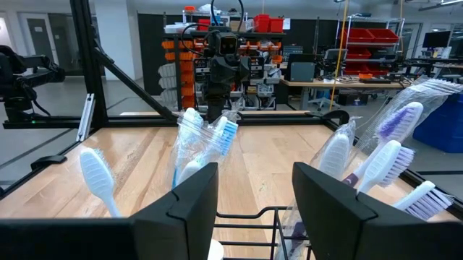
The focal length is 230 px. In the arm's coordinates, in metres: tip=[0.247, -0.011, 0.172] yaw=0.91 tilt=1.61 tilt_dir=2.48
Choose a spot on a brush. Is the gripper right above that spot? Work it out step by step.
Brush: at (393, 159)
Going straight down, the gripper lands: below the picture
Offset right in the picture ≈ 0.089 m
Offset up in the picture ≈ 0.032 m
Picture right, in the arm's axes = (cos(yaw), sin(yaw)) = (cos(0.91), sin(0.91)) = (0.614, 0.790)
Picture up, in the arm's axes = (-sin(yaw), cos(yaw)) = (-0.790, 0.614)
Move = offset right × picture right + offset up × picture up = 0.089 × (0.614, 0.790) + 0.032 × (-0.790, 0.614) = (0.029, 0.090) m
Target = tip + move = (0.247, -0.011) + (0.029, 0.090) = (0.276, 0.079) m
Length of the move = √(0.029² + 0.090²) = 0.095 m
Lined up (within 0.02 m)? 0.095 ≥ 0.02, so no
